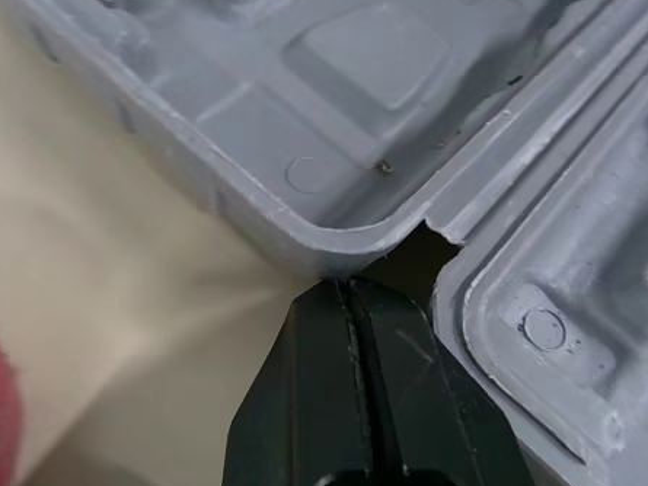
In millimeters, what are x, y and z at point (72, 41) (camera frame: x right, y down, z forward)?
(-41, -33, 91)

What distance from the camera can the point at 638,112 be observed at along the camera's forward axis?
11.0 centimetres

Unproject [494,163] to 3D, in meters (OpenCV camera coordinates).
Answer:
(0.028, -0.013, 0.094)

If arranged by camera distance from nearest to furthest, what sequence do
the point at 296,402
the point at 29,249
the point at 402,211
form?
the point at 296,402 < the point at 402,211 < the point at 29,249

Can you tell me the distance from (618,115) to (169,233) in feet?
0.288

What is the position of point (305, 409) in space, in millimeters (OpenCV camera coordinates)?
(-2, 18, 63)

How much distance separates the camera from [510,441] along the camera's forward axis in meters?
0.064

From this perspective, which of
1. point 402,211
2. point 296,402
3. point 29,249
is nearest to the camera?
point 296,402

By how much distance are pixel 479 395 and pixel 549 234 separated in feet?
0.173

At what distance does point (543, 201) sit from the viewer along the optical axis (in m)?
0.095

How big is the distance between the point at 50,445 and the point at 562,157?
10.0 centimetres

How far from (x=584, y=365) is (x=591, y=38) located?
62mm

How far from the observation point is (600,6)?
11.8 centimetres

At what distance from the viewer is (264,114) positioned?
116 millimetres

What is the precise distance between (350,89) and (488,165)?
0.039m

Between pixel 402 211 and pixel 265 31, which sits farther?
pixel 265 31

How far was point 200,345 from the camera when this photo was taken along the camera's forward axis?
10.7cm

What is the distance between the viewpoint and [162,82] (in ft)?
0.379

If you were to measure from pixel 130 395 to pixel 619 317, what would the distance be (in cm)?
9.0

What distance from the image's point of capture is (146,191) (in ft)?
0.386

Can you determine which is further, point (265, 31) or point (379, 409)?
point (265, 31)

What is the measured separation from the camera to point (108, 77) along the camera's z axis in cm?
9.0

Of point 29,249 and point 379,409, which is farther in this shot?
point 29,249
